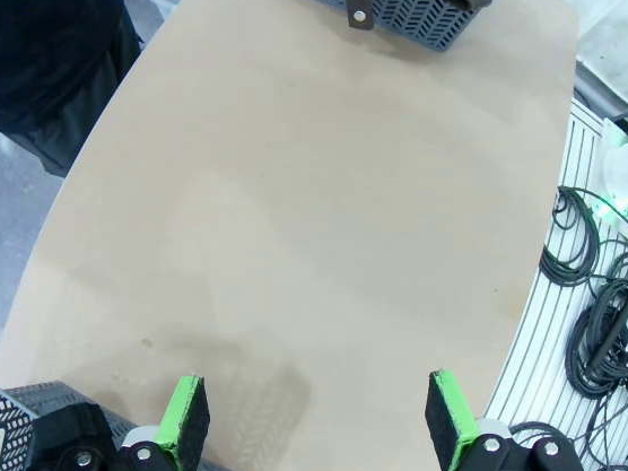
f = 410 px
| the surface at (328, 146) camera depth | 483 mm |
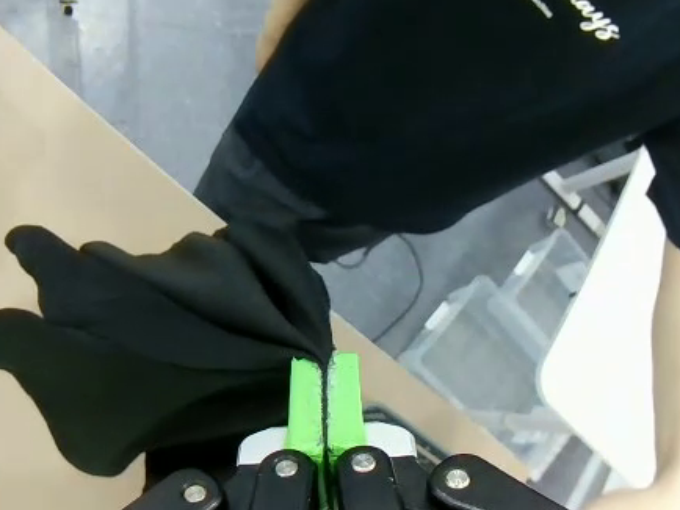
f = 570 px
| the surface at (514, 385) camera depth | 1709 mm |
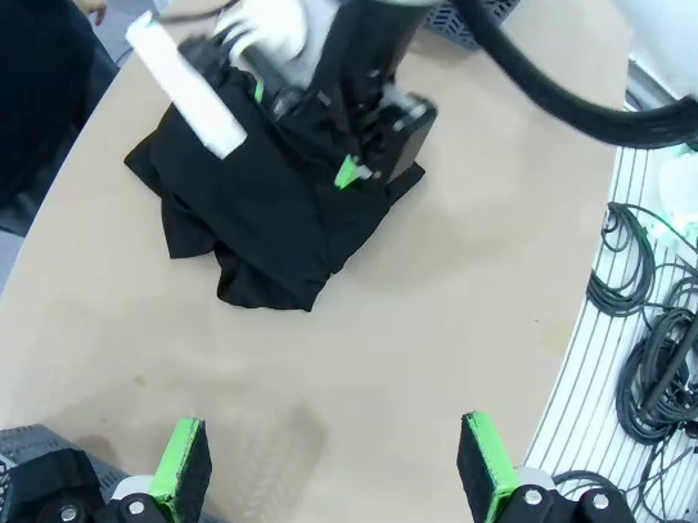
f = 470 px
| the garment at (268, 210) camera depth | 416 mm |
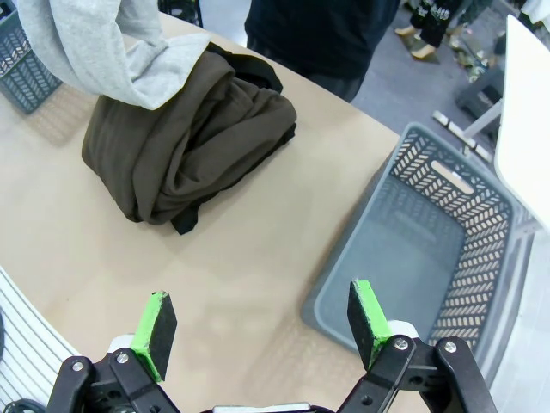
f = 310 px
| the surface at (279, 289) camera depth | 423 mm |
